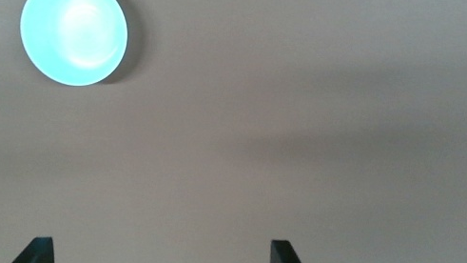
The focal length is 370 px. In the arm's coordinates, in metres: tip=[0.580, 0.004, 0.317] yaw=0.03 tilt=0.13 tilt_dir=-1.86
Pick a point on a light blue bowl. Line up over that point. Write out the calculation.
Light blue bowl: pixel (74, 33)
Where the gripper would land: (189, 101)
Error right in the image ≈ -0.136 m
Error up in the image ≈ 0.086 m
Image right, in the arm's axes = (cos(yaw), sin(yaw)) = (cos(0.03), sin(0.03)) = (1.000, 0.030)
Image up, in the arm's axes = (-sin(yaw), cos(yaw)) = (-0.030, 1.000)
Move = error right × image right + error up × image up = -0.136 × (1.000, 0.030) + 0.086 × (-0.030, 1.000) = (-0.139, 0.082) m
New position = tip + move = (0.580, 0.004) + (-0.139, 0.082) = (0.441, 0.086) m
Length of the move = √((-0.139)² + 0.082²) = 0.161 m
Lined up to begin with (within 0.02 m)? 0.161 ≥ 0.02, so no
